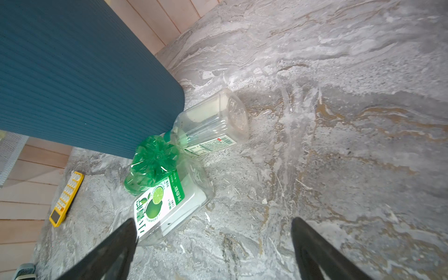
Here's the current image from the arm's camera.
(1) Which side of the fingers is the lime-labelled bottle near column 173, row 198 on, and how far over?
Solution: 4.8 centimetres to the left.
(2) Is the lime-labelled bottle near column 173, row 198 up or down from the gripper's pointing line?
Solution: Down.
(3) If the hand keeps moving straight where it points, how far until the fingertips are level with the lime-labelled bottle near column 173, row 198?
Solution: 8.5 centimetres.
